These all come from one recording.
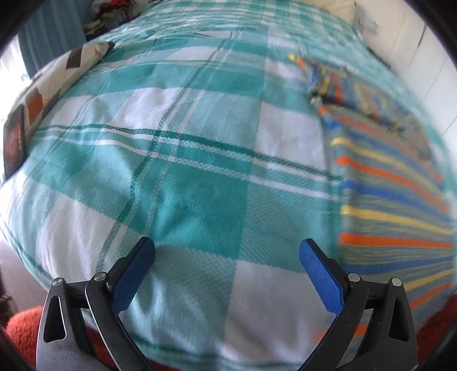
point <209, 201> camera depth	12.5 cm.
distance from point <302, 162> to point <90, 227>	18.6 cm.
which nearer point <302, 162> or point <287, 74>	Point <302, 162>.
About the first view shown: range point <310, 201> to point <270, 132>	7.6 cm.
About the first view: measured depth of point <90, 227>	10.0 cm.
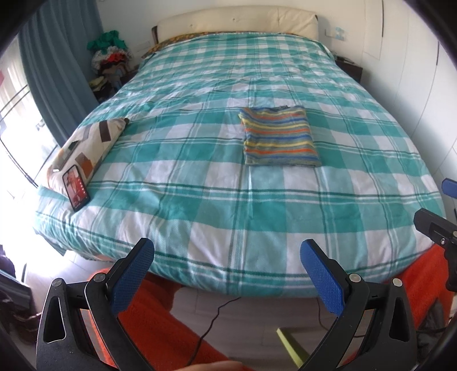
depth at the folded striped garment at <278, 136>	44.9 cm.
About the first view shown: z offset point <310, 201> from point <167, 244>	3.1 cm.
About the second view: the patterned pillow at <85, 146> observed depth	49.1 cm.
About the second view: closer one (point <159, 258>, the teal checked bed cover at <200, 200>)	Point <159, 258>.
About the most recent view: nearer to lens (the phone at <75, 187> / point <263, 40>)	The phone at <75, 187>.
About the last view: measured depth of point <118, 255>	31.4 cm.
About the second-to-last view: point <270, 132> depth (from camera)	16.3 cm.
